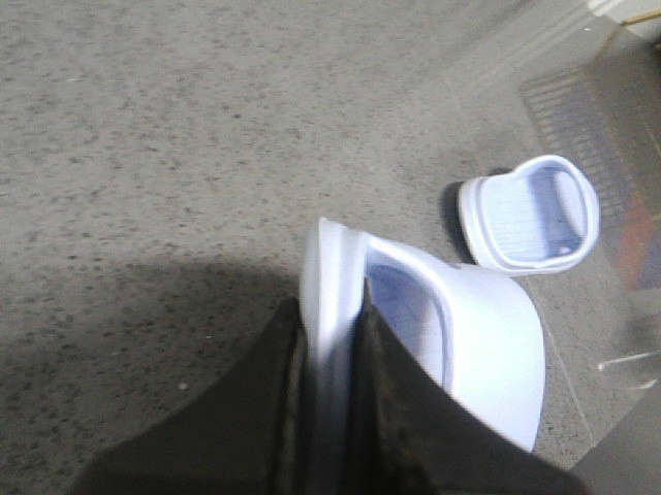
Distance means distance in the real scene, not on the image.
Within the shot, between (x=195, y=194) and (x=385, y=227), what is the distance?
0.137 meters

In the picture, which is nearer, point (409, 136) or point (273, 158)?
point (273, 158)

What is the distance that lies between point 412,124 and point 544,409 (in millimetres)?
241

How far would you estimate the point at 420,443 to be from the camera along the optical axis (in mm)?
65

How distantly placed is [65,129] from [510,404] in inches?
8.28

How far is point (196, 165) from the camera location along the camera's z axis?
26.2cm

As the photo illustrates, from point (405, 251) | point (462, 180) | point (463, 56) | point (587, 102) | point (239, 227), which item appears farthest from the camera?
point (587, 102)

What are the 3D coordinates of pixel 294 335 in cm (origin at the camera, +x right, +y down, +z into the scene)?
(-0.8, 2.3, 10.5)

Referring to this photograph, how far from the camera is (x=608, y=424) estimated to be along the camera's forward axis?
0.432m

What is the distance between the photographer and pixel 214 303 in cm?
23.8

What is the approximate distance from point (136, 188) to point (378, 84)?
0.767ft

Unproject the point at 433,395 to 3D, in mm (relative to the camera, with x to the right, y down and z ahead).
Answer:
(16, 27, 81)

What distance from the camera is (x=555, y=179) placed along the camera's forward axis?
1.593 feet

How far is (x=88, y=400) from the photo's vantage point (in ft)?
0.622

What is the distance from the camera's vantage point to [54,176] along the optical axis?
0.214m

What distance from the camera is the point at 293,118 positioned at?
325 mm

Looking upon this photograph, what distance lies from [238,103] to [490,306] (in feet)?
0.633

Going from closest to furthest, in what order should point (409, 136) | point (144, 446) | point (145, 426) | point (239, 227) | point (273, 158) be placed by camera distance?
1. point (144, 446)
2. point (145, 426)
3. point (239, 227)
4. point (273, 158)
5. point (409, 136)

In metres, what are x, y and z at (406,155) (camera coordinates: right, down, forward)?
(0.058, -0.054, 0.393)

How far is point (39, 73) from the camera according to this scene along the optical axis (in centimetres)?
22.7

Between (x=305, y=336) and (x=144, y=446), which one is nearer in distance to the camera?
(x=144, y=446)

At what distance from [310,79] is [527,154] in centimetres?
29.6

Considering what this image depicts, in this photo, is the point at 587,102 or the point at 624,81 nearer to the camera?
the point at 587,102
